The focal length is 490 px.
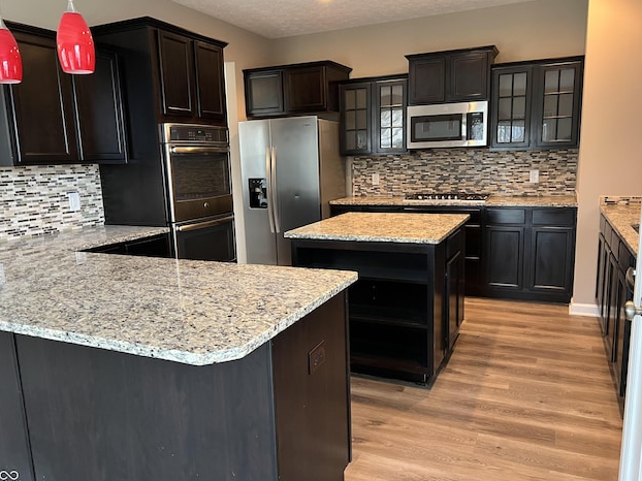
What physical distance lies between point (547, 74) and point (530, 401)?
2.91 m

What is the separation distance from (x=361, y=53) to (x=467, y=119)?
4.86 ft

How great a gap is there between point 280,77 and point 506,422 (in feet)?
12.9

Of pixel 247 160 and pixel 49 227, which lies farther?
pixel 247 160

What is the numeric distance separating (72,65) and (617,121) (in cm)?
366

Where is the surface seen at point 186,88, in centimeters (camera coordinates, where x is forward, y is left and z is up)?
(359, 98, 110)

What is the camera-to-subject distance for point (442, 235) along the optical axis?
267 cm

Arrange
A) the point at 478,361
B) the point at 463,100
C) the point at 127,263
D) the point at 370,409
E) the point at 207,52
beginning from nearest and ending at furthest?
the point at 127,263
the point at 370,409
the point at 478,361
the point at 207,52
the point at 463,100

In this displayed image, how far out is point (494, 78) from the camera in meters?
4.44

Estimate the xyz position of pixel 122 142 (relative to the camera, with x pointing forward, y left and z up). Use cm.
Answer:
(341, 137, 67)

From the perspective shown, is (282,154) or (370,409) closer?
(370,409)

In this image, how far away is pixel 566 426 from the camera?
2.40 metres

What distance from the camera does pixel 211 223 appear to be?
3.82 m

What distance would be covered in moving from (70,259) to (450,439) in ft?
6.60

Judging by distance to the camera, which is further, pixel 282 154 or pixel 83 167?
pixel 282 154

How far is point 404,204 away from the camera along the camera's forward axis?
183 inches

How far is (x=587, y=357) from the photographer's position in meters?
3.20

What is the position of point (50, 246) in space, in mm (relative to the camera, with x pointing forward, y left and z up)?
(2870, 1573, -33)

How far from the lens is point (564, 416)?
8.20 ft

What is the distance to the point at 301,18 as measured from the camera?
16.0 feet

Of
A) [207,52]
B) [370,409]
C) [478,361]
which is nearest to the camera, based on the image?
[370,409]

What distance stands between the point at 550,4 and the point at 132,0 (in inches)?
142

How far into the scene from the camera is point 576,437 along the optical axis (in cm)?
231
